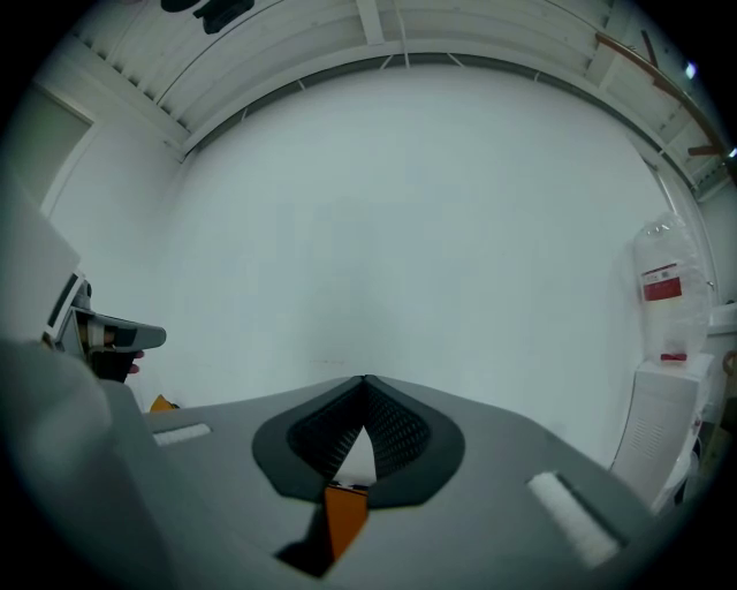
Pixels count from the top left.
greater camera distance (pixel x=347, y=365, pixel x=290, y=233): pixel x=290, y=233
pixel x=405, y=258 z distance from camera (centimetres): 41.9
distance from camera to pixel x=404, y=156 (centimetres): 47.7
